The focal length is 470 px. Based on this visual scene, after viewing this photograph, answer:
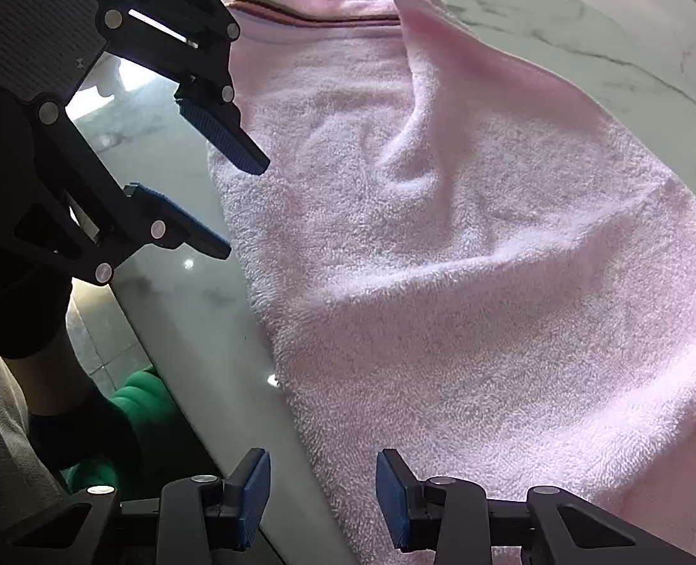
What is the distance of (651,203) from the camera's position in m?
0.245

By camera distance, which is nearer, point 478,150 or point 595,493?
point 595,493

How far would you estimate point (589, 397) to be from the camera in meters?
0.191

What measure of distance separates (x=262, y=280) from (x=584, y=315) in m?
0.160

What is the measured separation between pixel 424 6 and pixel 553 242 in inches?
7.64

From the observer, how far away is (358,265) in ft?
0.752

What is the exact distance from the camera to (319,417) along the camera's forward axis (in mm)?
190

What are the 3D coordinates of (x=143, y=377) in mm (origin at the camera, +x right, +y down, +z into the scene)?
(-266, 118, 568)

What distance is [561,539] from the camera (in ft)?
0.212

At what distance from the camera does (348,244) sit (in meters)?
0.237

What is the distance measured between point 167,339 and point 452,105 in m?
0.222

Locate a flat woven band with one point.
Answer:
(321, 15)

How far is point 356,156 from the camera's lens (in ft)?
0.890

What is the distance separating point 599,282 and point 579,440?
9.3 cm

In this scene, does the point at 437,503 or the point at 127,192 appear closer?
the point at 437,503

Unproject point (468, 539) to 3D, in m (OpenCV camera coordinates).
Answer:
(0.021, 0.042, 0.069)

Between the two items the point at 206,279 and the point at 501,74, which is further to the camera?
the point at 501,74

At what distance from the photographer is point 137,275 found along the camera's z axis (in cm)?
22.4
